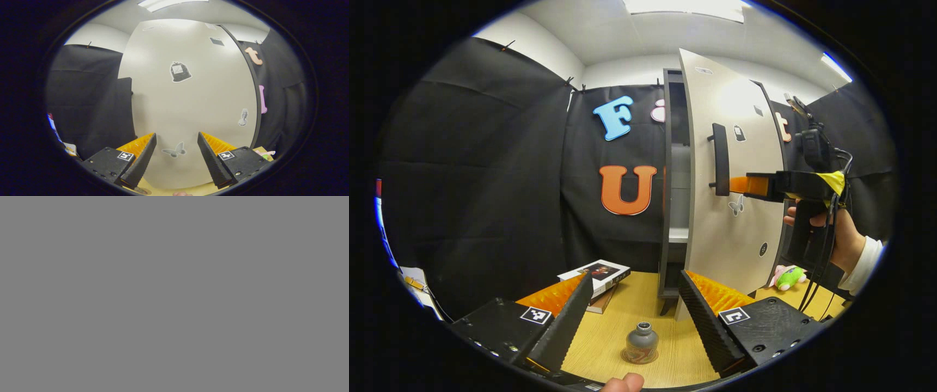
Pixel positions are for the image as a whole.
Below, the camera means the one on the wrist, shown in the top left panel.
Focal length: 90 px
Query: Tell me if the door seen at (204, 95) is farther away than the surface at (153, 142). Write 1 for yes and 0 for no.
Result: 1
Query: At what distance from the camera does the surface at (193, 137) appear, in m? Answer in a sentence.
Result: Along the camera's viewing axis, the surface at (193, 137) is 0.148 metres out.
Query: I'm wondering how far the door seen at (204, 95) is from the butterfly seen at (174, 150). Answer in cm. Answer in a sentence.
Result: Taking depth into account, the butterfly seen at (174, 150) and the door seen at (204, 95) are 13.5 centimetres apart.
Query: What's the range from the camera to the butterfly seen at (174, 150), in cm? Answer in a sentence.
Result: The depth of the butterfly seen at (174, 150) is 14.4 centimetres.
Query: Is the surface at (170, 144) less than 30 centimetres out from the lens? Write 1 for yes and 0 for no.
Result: 1
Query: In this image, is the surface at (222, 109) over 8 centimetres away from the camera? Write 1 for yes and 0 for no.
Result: 1
